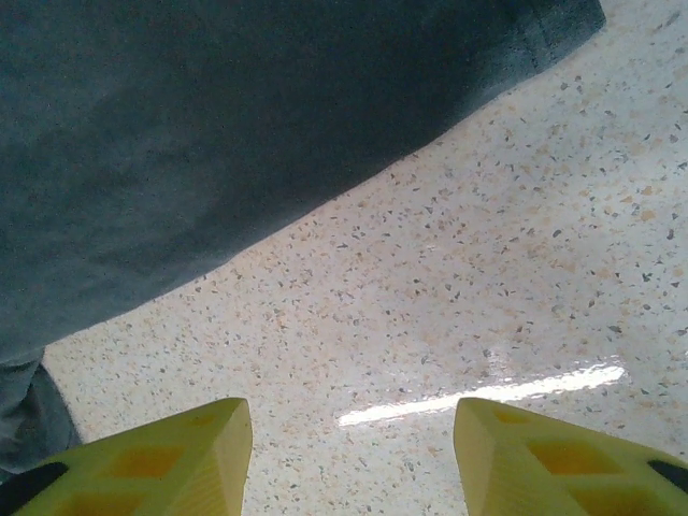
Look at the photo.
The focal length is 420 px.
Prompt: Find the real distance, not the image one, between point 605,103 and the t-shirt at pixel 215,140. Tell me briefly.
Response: The distance is about 16.2 cm.

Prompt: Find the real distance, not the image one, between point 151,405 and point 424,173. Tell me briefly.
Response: The distance is about 23.9 cm.

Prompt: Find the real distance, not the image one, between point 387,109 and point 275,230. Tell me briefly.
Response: The distance is about 7.9 cm.

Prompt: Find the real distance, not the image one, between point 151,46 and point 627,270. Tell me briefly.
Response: The distance is about 22.6 cm.

